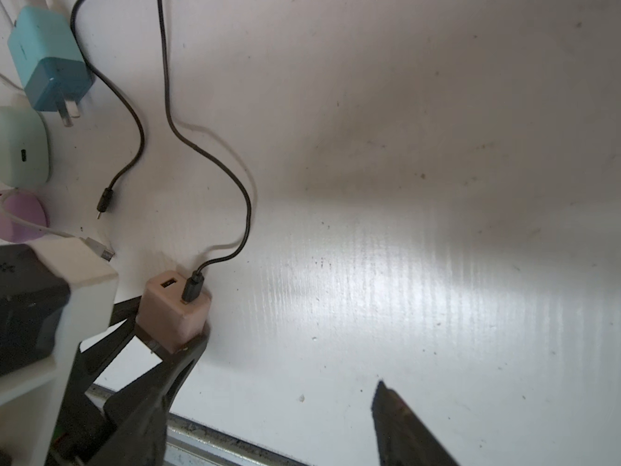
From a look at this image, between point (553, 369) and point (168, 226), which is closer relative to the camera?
point (553, 369)

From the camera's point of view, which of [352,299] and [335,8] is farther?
[352,299]

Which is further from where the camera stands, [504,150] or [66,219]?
[66,219]

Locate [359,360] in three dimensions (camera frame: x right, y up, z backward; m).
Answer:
(0.026, -0.067, -0.181)

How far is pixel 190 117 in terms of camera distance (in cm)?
17.7

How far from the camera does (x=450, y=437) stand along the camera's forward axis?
17.5 cm

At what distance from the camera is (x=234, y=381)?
217 mm

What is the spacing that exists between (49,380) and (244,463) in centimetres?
17.1

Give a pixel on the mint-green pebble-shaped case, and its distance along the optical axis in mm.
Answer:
[20, 153], 209 mm

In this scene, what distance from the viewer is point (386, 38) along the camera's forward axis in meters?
0.139

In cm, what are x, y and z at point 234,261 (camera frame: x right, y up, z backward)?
(-4.8, -1.6, -19.2)

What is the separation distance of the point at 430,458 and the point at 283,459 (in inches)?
7.36

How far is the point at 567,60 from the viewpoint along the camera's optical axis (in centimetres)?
12.5

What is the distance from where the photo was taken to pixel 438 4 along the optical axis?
0.429 feet

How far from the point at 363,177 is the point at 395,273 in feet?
0.154

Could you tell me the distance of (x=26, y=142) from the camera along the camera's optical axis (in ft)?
0.691

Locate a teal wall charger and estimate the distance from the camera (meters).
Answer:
(49, 61), 0.171 meters

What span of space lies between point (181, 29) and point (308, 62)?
0.259 feet

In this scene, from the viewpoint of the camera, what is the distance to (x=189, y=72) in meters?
0.170
